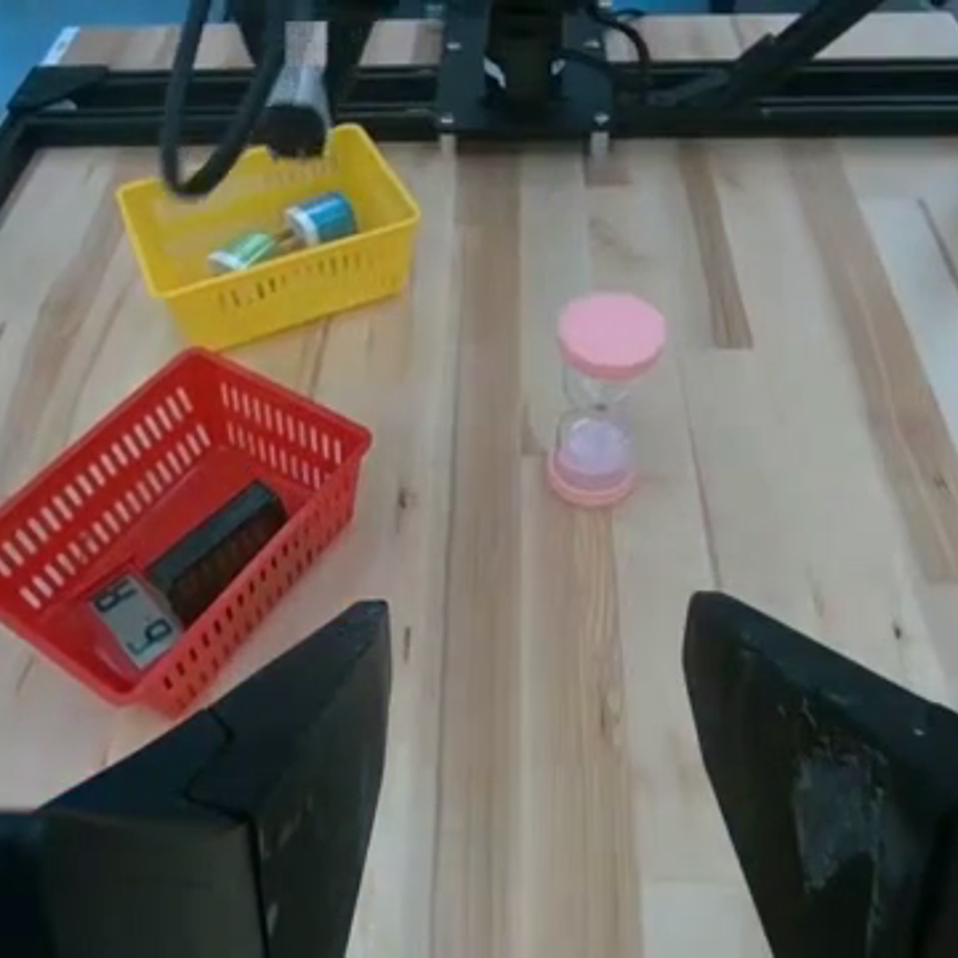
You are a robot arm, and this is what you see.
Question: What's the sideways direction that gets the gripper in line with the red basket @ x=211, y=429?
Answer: left

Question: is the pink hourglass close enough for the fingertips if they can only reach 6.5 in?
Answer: no

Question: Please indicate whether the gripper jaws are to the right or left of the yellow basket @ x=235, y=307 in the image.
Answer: right

